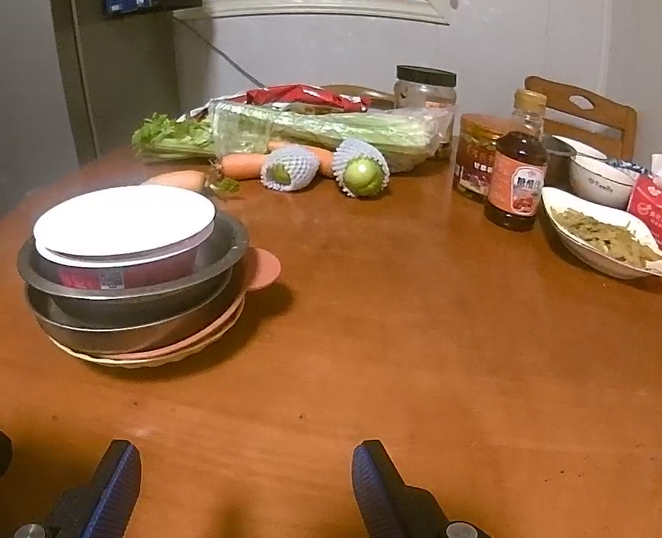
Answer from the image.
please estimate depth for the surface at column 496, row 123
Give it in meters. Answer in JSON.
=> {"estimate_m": 0.502}
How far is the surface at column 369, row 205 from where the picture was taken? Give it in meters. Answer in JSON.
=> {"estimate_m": 0.473}
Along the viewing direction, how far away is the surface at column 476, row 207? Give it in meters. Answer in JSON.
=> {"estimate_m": 0.496}
